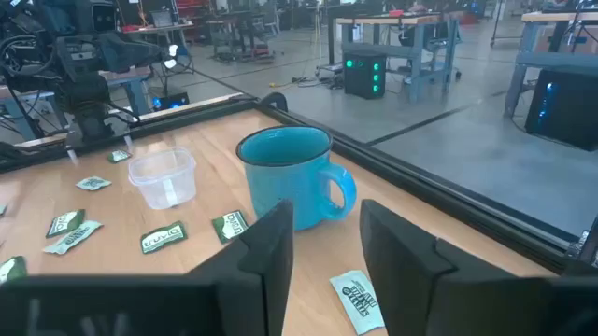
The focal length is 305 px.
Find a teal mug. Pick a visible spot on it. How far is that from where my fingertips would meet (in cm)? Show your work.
Where the fingertips would meet: at (327, 218), depth ≈ 10.9 cm
Teal mug: at (284, 177), depth ≈ 32.2 cm
Forward = object depth - fingertip depth = 32.2 - 10.9 = 21.3 cm
Right of the fingertips ≈ -2.4 cm
Down from the fingertips ≈ -0.7 cm
Total distance = sqrt(forward^2 + right^2 + down^2) = sqrt(21.3^2 + (-2.4)^2 + (-0.7)^2) = 21.4 cm
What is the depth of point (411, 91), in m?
3.410
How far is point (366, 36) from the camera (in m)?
3.727
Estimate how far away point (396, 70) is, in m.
3.696
